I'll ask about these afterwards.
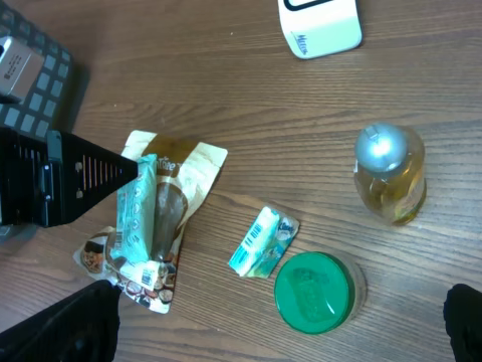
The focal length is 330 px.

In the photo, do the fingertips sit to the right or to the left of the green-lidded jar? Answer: Left.
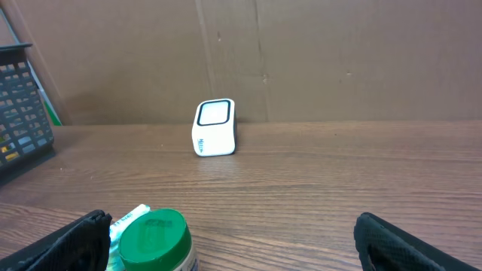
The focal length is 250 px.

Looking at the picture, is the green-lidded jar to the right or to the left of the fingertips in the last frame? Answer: Left.
